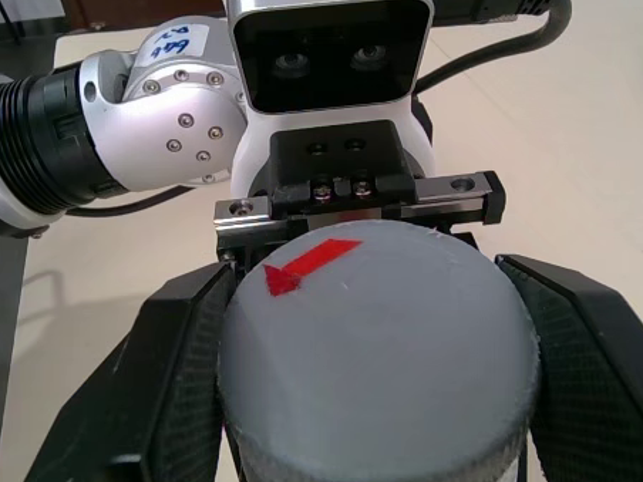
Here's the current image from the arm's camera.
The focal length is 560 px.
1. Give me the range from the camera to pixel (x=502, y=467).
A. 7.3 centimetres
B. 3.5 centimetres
A. 7.3 centimetres
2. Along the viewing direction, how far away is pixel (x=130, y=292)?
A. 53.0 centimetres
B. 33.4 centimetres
B. 33.4 centimetres
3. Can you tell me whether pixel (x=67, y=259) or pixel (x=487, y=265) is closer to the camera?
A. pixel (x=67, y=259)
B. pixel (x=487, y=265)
B. pixel (x=487, y=265)
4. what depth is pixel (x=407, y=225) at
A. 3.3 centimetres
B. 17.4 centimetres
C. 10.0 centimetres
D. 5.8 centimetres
C. 10.0 centimetres
